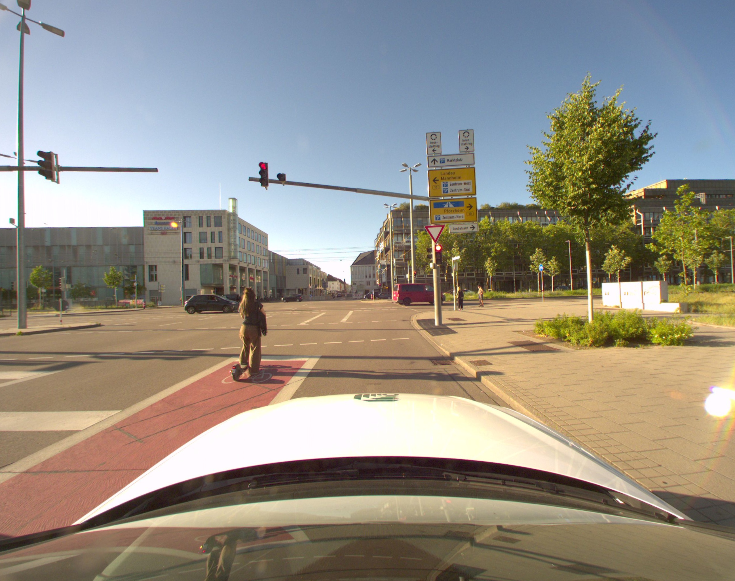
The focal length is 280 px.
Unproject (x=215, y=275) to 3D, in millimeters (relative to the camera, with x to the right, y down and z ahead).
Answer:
(-36001, -2971, 62876)

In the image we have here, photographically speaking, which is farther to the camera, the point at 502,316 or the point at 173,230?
the point at 173,230

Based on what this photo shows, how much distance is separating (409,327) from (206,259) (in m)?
63.8

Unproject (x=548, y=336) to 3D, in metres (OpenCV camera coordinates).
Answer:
(4.78, 1.27, 7.47)

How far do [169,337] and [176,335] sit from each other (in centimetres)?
54

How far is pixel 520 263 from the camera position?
69284 millimetres

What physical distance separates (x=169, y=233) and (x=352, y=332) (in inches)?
2709

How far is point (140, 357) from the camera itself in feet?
21.8

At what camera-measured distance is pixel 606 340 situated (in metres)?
6.53

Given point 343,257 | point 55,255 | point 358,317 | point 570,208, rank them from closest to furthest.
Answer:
point 570,208, point 358,317, point 343,257, point 55,255

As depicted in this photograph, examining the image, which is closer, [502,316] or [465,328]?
[465,328]

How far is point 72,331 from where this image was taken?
11.5 metres

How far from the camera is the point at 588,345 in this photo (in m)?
6.22

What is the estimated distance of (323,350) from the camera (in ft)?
23.3

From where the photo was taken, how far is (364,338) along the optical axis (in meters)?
8.66

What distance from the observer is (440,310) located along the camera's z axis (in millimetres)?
18403

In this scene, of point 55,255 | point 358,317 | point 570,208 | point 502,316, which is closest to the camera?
point 570,208

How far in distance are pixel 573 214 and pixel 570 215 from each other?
85mm

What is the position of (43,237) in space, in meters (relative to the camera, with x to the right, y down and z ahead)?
(-70.23, -10.79, 58.67)

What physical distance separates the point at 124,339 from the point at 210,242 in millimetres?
60405

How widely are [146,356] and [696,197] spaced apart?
28.6 metres

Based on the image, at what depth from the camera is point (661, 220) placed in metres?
18.8

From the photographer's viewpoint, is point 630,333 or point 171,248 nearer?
point 630,333
